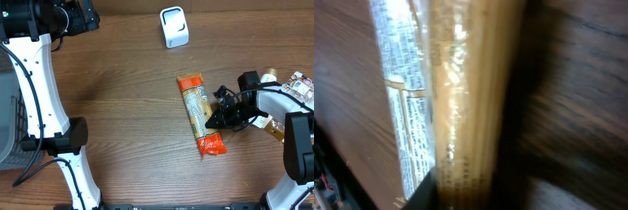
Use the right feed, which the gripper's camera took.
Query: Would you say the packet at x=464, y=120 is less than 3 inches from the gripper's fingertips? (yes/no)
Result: Yes.
